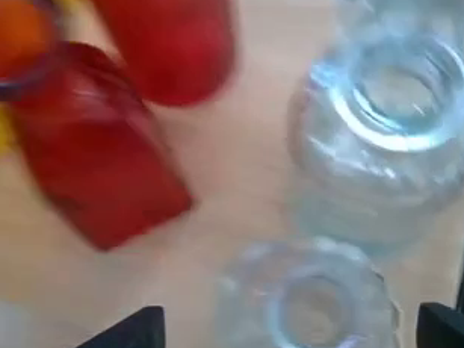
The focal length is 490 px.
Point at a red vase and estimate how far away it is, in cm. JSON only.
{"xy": [89, 136], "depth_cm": 15.9}
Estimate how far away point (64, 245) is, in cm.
22.7
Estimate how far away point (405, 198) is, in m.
0.147
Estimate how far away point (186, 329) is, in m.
0.214
